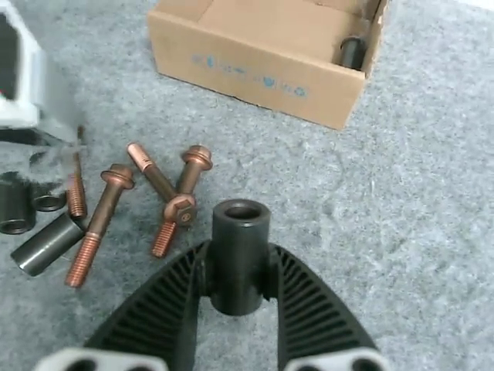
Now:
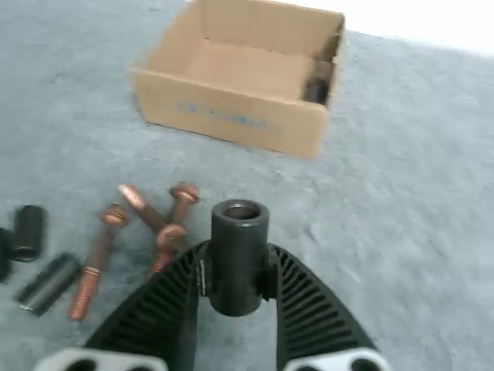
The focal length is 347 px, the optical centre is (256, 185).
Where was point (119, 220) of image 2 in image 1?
[124, 182]
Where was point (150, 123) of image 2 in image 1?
[162, 75]
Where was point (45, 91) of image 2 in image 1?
[54, 30]
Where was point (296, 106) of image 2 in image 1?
[326, 70]
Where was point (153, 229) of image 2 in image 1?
[160, 195]
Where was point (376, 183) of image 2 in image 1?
[408, 165]
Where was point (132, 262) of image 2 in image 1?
[136, 229]
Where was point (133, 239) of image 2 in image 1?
[139, 205]
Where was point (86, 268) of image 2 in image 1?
[87, 234]
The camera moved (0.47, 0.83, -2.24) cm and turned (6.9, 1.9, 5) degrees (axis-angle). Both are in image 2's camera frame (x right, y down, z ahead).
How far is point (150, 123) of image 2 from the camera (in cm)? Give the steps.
In image 1: (162, 75)
Lens distortion: small
With the camera's turn undone = (162, 75) rotated by (-6.9, -1.9, -5) degrees = (145, 127)
Shift in x = 145 - 150 = -5 px, too small to triangulate
Estimated depth: about 31.0 cm
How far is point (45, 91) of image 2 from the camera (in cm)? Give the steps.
In image 1: (54, 30)
Lens distortion: small
With the camera's turn undone = (54, 30) rotated by (-6.9, -1.9, -5) degrees = (36, 93)
Shift in x = 36 - 45 = -9 px, too small to triangulate
Estimated depth: about 33.4 cm
